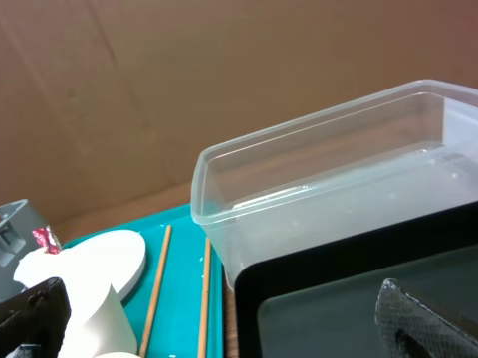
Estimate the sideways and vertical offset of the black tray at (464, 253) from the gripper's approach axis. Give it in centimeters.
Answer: Shift 21.8 centimeters to the right and 11.1 centimeters down.
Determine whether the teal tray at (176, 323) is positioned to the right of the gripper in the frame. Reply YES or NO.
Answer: NO
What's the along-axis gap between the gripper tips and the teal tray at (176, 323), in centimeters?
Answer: Estimated 16.7 centimeters.
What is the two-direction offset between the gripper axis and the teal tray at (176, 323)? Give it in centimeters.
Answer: In the gripper's own frame, pointing the fingers straight at the teal tray at (176, 323) calls for a shift of 4.7 centimeters to the left and 20.4 centimeters down.
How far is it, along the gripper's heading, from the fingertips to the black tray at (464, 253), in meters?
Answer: Estimated 0.164 meters.
